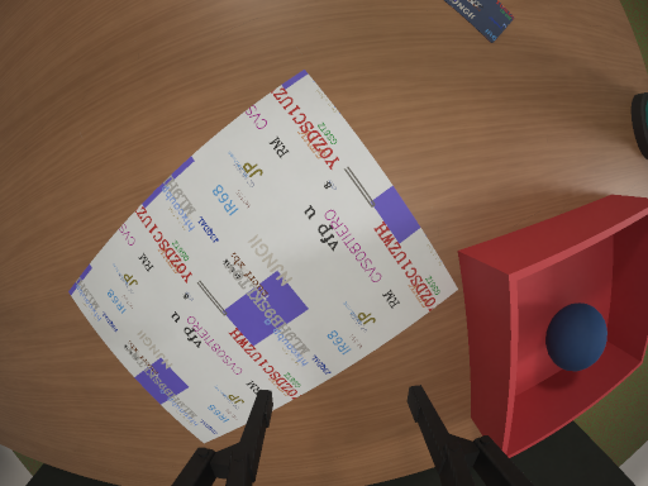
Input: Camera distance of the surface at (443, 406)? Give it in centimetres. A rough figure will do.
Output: 25
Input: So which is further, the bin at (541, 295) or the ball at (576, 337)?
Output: bin
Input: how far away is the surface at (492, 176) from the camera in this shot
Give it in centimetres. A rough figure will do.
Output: 21
